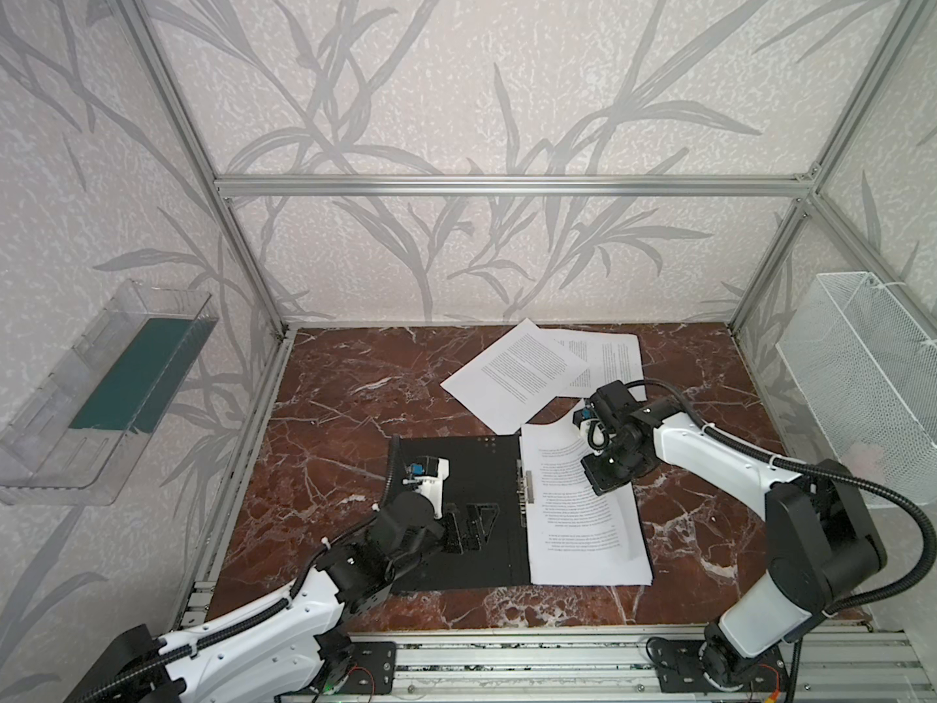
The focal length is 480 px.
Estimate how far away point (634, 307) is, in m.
1.253
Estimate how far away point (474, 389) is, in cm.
110.9
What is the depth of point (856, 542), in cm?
47.9
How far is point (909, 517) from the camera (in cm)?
44.2
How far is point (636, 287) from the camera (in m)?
1.202
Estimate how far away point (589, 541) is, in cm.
88.2
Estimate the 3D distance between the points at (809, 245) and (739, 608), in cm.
78.0
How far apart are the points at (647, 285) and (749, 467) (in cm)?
75.5
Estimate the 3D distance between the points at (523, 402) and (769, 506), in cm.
64.7
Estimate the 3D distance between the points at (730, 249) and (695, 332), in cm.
22.1
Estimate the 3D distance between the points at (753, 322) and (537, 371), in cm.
58.0
